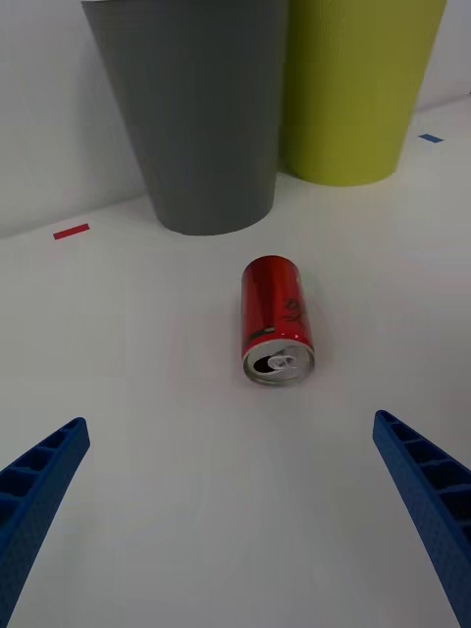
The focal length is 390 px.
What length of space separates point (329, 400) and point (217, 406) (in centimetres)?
8.1

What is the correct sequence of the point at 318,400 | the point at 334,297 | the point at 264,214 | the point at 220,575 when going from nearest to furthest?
the point at 220,575 < the point at 318,400 < the point at 334,297 < the point at 264,214

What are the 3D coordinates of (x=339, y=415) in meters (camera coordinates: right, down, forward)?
(0.073, 0.069, 0.267)

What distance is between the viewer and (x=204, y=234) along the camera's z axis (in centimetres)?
45.7

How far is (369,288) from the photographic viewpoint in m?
0.359

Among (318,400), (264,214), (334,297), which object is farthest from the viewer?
(264,214)

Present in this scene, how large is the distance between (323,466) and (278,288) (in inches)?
5.16

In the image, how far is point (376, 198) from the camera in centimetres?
48.0

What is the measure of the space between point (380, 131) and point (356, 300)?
24.3 cm

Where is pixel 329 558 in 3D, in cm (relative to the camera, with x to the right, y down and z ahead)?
(5.1, 13.0, 20.5)

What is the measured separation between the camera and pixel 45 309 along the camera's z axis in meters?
0.384

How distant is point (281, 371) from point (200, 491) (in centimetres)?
9.8

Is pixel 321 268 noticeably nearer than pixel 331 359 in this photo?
No

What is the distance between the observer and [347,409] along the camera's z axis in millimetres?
270

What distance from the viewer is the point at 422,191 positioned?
1.570 feet

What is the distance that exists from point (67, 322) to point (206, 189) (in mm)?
199

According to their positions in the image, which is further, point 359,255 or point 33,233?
point 33,233

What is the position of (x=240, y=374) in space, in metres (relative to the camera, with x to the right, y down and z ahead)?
(0.005, 0.046, 0.301)

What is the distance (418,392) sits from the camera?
0.273m

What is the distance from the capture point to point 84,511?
23.4 cm

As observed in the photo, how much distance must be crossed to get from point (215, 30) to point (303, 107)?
0.621ft

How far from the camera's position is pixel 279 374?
0.936 ft

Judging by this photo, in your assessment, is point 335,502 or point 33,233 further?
point 33,233
